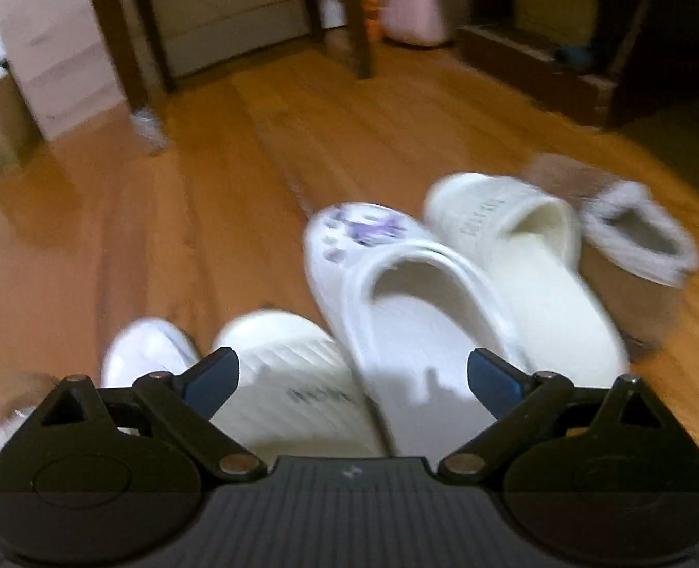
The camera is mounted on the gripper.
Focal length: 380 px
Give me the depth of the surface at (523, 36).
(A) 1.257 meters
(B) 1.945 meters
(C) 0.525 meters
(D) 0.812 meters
C

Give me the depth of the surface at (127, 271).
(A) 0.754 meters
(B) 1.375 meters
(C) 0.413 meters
C

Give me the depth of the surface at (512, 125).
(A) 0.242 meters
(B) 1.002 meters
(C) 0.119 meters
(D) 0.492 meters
D

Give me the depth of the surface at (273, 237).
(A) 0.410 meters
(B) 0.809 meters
A

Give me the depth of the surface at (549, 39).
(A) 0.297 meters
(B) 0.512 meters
B

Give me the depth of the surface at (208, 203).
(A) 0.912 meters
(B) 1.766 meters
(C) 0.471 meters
C

